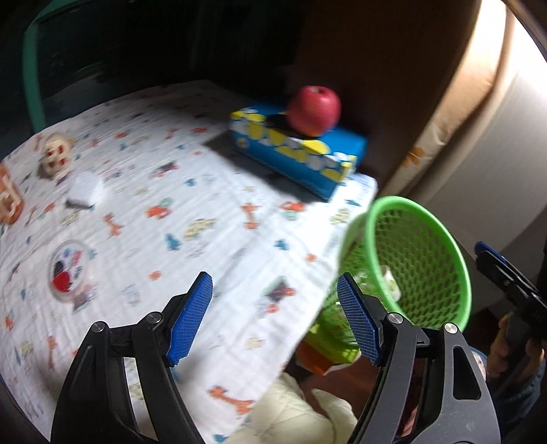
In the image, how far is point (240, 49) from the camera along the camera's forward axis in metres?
0.532

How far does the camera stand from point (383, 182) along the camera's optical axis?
1.390 ft

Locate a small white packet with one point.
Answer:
[85, 188]

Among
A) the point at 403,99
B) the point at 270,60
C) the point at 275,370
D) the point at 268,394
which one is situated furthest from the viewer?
the point at 270,60

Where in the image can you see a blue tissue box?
(301, 153)

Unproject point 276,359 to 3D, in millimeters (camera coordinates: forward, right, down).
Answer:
(192, 1, 149)

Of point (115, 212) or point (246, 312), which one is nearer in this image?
point (246, 312)

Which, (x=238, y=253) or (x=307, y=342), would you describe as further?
(x=307, y=342)

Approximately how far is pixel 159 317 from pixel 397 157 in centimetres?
45.5

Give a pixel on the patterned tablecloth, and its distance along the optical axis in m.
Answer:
(204,218), 0.289 m

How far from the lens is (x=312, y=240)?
0.298 metres

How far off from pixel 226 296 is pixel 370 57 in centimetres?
46.0

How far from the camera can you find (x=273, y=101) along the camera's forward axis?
1.302 ft

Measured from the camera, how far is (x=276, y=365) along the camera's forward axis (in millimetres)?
187

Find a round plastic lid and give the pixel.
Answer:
(68, 273)

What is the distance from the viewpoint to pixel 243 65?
57.3cm

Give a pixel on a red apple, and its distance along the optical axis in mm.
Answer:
[315, 109], 274 mm

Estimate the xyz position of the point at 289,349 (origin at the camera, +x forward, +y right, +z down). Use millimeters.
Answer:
(201, 16, 142)

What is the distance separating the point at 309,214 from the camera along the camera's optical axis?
328 millimetres

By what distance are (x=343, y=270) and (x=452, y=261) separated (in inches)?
10.24

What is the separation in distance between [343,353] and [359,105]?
52.0 centimetres

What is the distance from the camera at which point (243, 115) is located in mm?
331
